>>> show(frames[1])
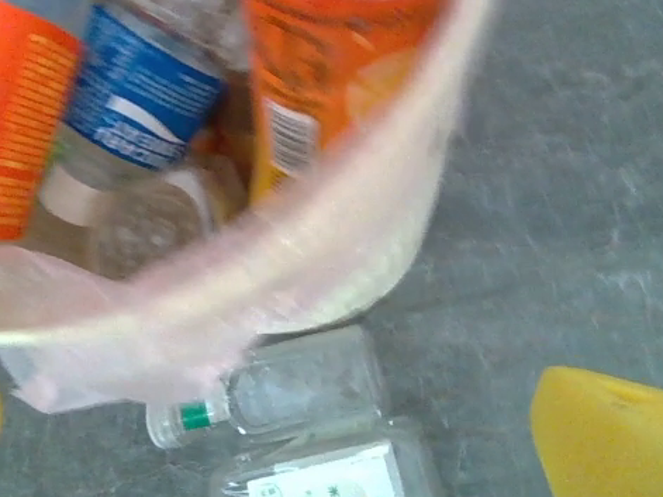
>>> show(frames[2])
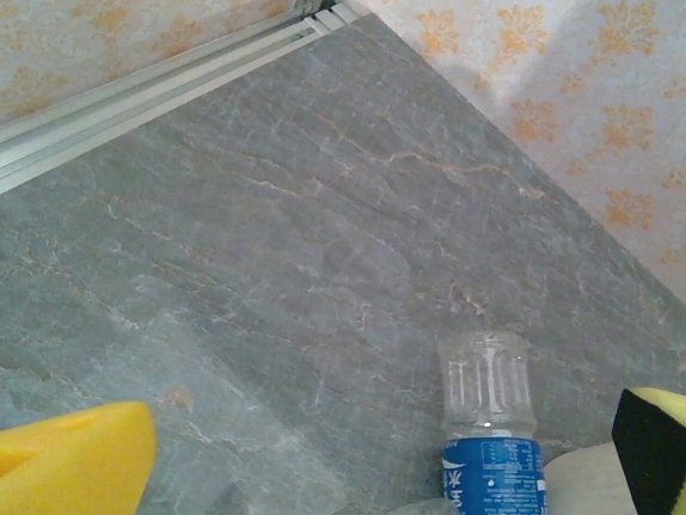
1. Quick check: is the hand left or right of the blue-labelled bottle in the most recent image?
left
